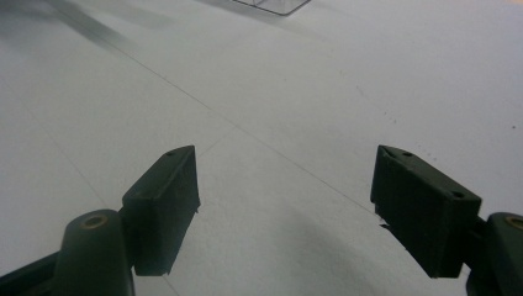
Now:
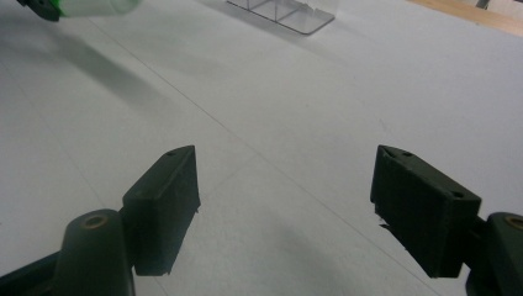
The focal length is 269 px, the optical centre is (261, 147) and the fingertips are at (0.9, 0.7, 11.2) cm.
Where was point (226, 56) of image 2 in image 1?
[206, 41]
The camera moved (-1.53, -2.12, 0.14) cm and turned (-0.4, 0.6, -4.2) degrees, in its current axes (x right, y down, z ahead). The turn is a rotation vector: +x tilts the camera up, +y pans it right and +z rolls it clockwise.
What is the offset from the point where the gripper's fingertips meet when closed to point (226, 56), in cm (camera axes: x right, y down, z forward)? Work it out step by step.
Same point in image 1: (206, 41)
Lens distortion: small
Corrected for the turn = (206, 41) rotated by (0.4, -0.6, 4.2) degrees = (211, 35)
Disparity in y = 35 − 56 = -21 px
Pixels from centre = 35 − 147 = -112 px
Depth = (focal length × move down − pixels from centre × move ahead) ÷ disparity = (269 × (-2.12) − (-112) × 0.14) ÷ (-21) = (-570.28 − (-15.68)) ÷ (-21) = -554.6 ÷ (-21) = 26.4 cm
Right of the camera = (x − centre x) × depth ÷ focal length = (226 − 261) × 26.4 ÷ 269 = -3.4 cm
Down from the camera = (y − centre y) × depth ÷ focal length = (56 − 147) × 26.4 ÷ 269 = -8.9 cm
From the fingertips = (right, down, depth) − fingertips = (-3.4, -8.9, 26.4) − (0.9, 0.7, 11.2) = (-4.3, -9.6, 15.2) cm
Between the fingers? no
